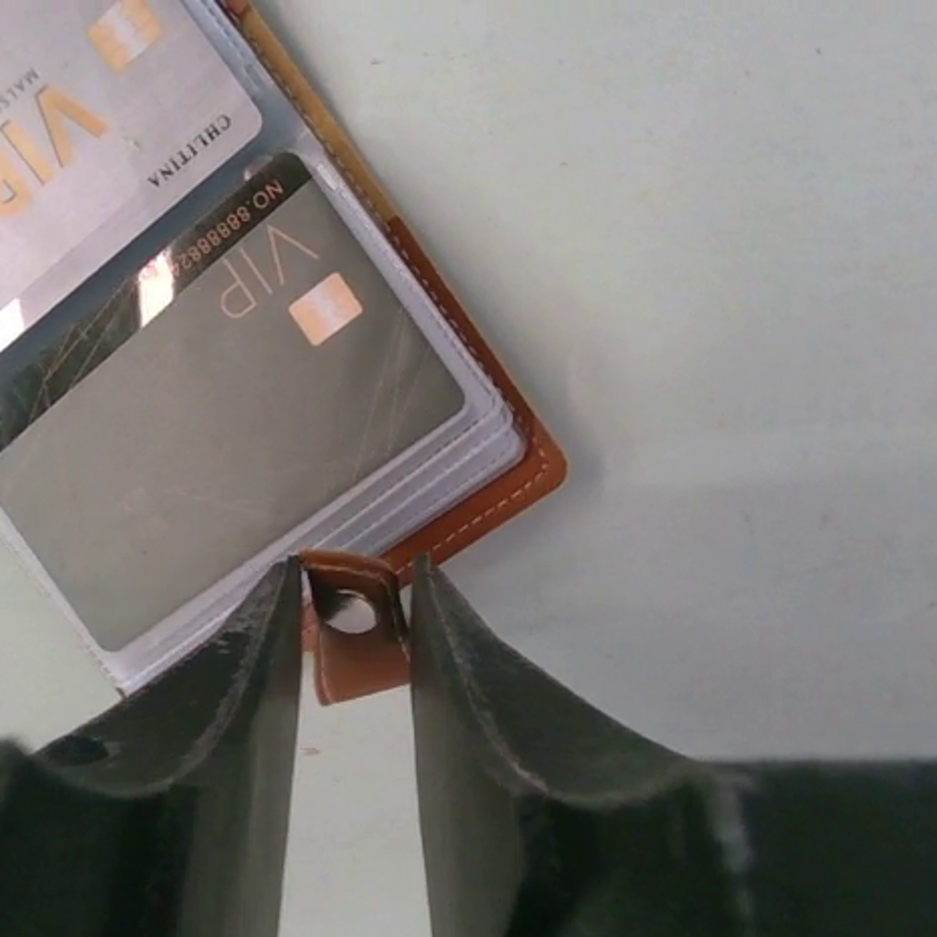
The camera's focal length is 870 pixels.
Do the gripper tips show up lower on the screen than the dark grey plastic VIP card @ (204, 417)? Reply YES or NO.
YES
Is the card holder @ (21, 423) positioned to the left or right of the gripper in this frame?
Left
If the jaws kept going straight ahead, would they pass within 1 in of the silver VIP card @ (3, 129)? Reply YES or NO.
NO
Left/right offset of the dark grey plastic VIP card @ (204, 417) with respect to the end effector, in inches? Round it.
Left: 1 in
